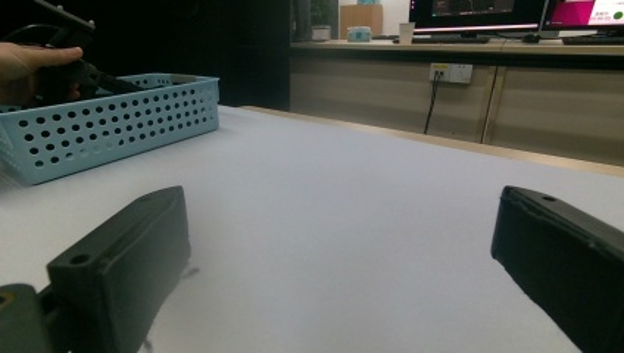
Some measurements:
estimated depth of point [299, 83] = 181.5 cm
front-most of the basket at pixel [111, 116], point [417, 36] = the basket at pixel [111, 116]
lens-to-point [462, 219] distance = 28.1 cm
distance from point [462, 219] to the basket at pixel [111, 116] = 41.9 cm
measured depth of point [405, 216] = 28.8 cm
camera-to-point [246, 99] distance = 136.4 cm
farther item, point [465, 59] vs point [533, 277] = point [465, 59]
